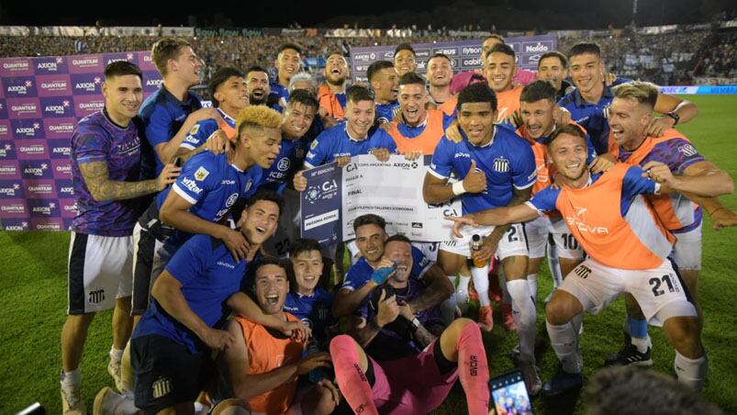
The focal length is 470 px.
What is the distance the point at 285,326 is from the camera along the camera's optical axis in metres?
3.43

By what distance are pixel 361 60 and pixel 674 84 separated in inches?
1231

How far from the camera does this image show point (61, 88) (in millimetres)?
7930

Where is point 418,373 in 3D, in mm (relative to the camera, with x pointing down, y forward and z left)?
(1223, 3482, -366)

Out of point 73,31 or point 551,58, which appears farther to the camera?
point 73,31

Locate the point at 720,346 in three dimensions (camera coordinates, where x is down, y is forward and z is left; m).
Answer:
(1.33, 4.50, -3.36)

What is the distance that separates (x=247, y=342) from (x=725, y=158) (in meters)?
13.8

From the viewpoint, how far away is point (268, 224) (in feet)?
12.1

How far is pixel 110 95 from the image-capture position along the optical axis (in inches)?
163

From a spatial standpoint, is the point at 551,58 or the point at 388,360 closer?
the point at 388,360

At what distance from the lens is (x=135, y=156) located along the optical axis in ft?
14.2

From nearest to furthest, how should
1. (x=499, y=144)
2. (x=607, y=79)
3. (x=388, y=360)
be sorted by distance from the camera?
1. (x=388, y=360)
2. (x=499, y=144)
3. (x=607, y=79)

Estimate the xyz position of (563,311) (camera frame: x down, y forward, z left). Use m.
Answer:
(0.82, 3.72, -1.53)

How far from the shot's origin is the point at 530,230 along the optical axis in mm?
4895

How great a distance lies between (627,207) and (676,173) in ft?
1.41

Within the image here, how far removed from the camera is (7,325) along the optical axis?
17.5 feet

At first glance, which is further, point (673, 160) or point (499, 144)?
point (499, 144)

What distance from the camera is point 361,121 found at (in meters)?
4.94

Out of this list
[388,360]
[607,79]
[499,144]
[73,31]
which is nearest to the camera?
[388,360]

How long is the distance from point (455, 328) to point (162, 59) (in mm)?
3755

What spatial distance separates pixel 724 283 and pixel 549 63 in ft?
11.4

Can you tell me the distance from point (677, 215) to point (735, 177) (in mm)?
8725

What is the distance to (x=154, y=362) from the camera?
123 inches
